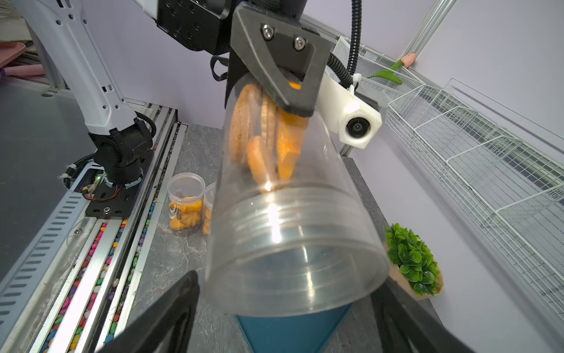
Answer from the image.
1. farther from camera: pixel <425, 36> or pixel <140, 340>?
Pixel <425, 36> is the more distant one.
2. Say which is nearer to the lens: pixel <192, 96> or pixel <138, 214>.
It looks like pixel <138, 214> is nearer.
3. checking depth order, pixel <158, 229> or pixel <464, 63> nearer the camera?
Pixel <158, 229>.
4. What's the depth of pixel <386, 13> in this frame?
I'd say 60 cm.
